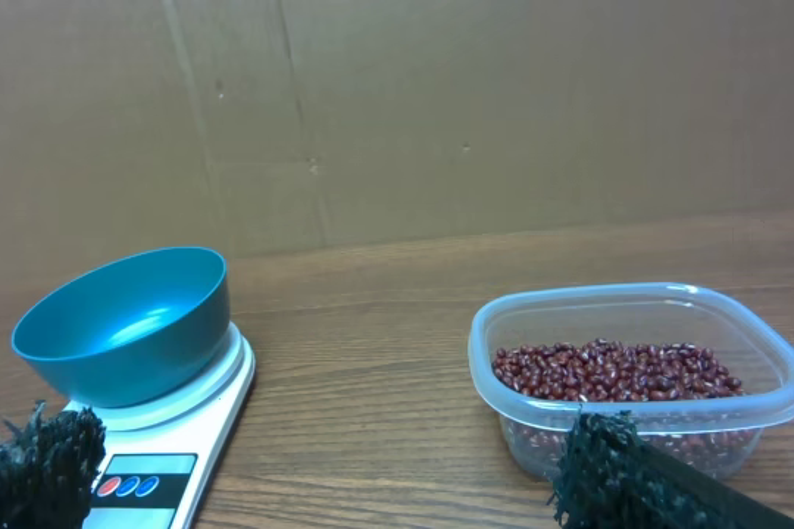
Q1. Which way must you shift to be aligned with the white scale at column 169, row 432: left or right?
[1] left
[2] right
A1. [1] left

Q2. Along the direction of approach, how far does the white scale at column 169, row 432 lie ahead of the tips?
[1] 36.5 cm
[2] 18.9 cm
A2. [2] 18.9 cm

